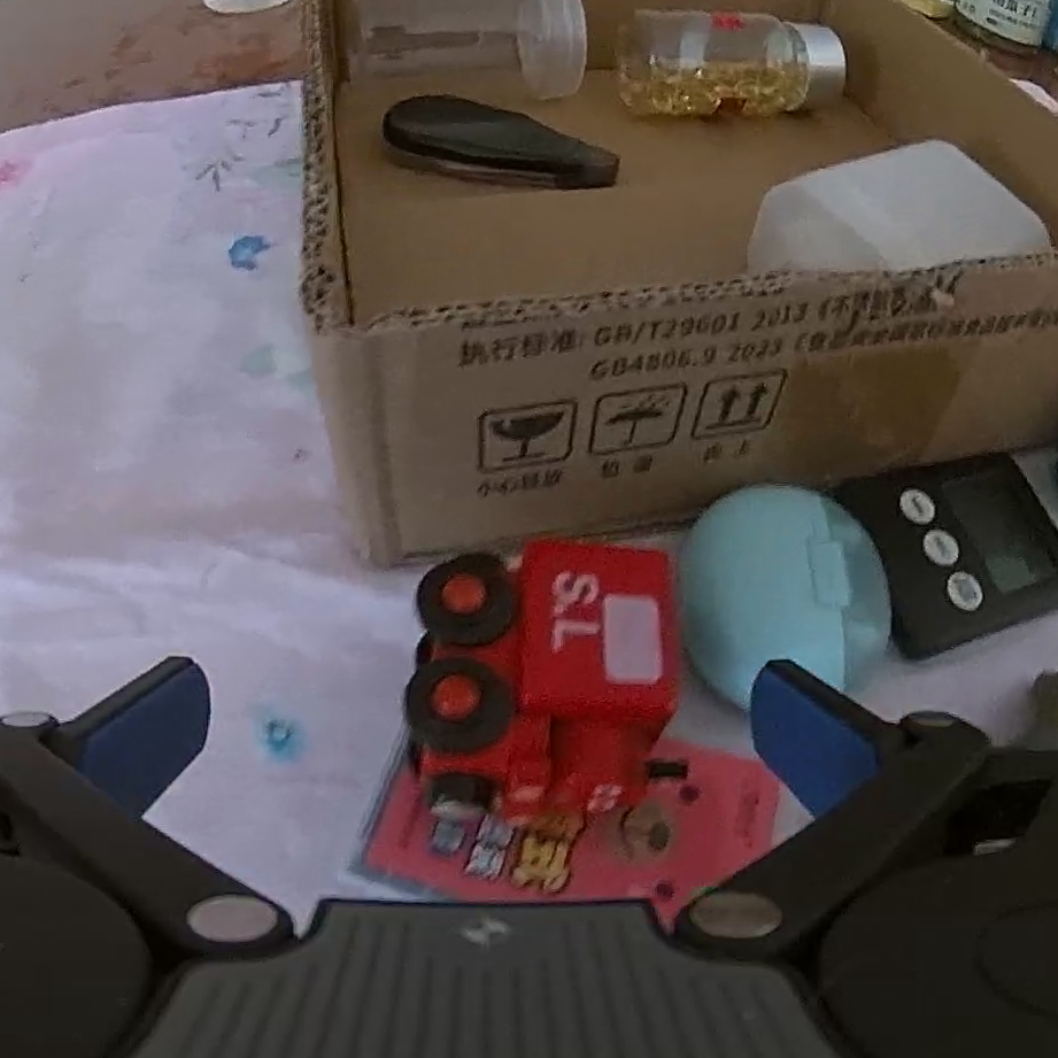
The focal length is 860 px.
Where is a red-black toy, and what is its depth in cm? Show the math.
Location: (541, 695)
Opposite edges: (406, 688), (678, 675)
Size in pixels = sqrt((678 - 406)^2 + (688 - 675)^2) = 272 px
True size: about 4.8 cm
Depth = focal length * true size / size in pixels = 860 * 4.8 / 272 = 15.2 cm
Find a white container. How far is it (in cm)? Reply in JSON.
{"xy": [905, 208], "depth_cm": 21.5}
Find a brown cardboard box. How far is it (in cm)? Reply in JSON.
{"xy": [523, 358], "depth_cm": 15.6}
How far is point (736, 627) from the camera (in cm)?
17.6
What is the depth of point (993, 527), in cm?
20.5
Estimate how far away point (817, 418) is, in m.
0.190
